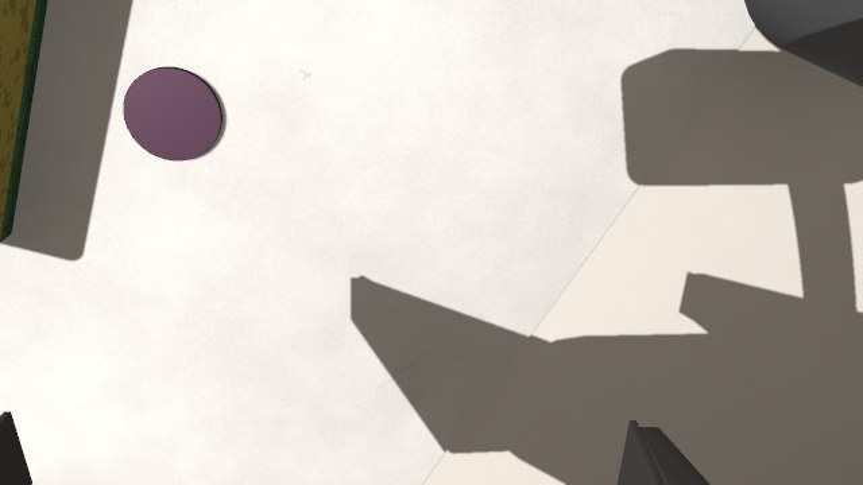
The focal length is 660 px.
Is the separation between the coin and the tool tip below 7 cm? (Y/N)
N.
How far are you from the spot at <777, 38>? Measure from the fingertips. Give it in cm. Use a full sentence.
The straight-line distance between the gripper tips and the spot at <777, 38> is 16 cm.
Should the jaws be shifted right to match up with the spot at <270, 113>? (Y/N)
N.
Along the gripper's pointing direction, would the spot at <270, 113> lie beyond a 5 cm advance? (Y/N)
Y.
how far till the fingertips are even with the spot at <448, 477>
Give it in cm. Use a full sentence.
Projected onto the approach axis, the distance from the fingertips to the spot at <448, 477> comes to 10 cm.
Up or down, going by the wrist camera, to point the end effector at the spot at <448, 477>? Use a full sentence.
For the jaws to point directly at the spot at <448, 477>, the camera frame direction is down.
